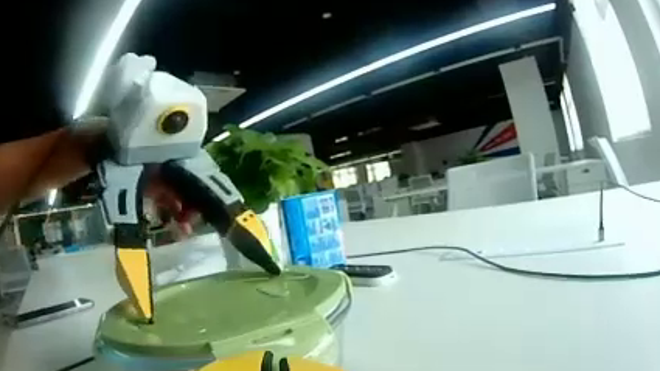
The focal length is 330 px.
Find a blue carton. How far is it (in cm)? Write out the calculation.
Position in the image: (311, 225)
Edge pixels: (285, 236), (342, 226)
Size in the image = sqrt((342 - 285)**2 + (236 - 226)**2) = 58 px
Actual size ~ 10.2 cm
Distance from the camera = focal length * actual size / size in the image = 330 * 10.2 / 58 = 58.0 cm
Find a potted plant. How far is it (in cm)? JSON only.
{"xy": [266, 166], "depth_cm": 66.8}
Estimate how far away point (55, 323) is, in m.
0.402
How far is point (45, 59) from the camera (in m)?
2.486
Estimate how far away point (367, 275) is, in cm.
42.6
